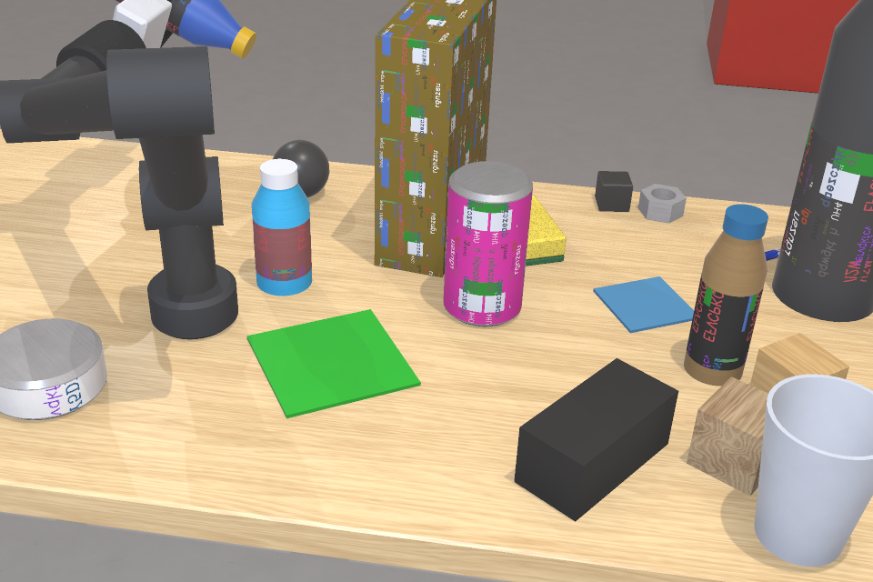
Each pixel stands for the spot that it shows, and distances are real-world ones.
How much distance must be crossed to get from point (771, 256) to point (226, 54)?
9.765 feet

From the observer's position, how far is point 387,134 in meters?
0.88

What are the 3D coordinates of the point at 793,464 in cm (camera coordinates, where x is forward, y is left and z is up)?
(63.2, -21.0, -10.2)

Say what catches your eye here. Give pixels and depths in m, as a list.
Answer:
- box (427, 123): 0.868 m

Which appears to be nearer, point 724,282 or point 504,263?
point 724,282

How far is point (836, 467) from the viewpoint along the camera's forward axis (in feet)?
2.02

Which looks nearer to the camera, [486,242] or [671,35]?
[486,242]

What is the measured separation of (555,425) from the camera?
0.71 m

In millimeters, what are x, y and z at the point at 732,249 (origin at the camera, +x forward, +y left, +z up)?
(772, -213, 30)

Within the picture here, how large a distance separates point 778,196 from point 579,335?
2228mm

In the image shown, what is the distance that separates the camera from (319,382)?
809 millimetres

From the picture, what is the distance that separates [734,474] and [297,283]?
389mm

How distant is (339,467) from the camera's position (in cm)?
73.6

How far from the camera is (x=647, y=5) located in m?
4.26

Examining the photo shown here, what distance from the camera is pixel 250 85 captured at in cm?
345.1

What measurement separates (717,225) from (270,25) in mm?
3148

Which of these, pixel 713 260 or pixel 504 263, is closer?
pixel 713 260

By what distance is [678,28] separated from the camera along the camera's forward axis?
4.05m
